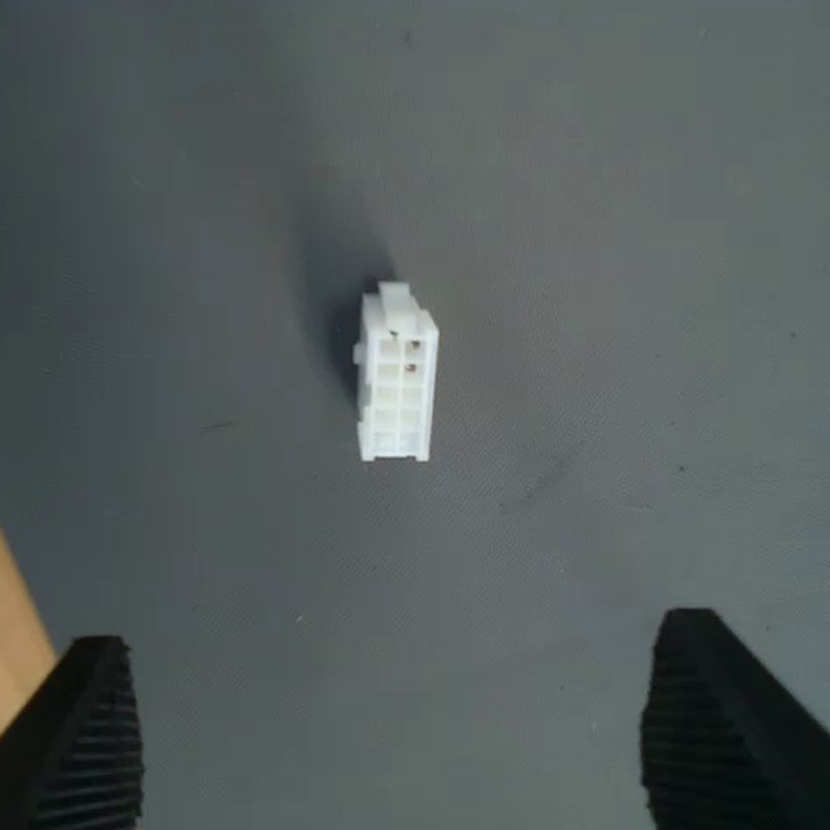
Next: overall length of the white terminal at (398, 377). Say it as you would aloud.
Three centimetres.
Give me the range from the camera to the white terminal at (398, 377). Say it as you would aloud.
Eighteen centimetres.
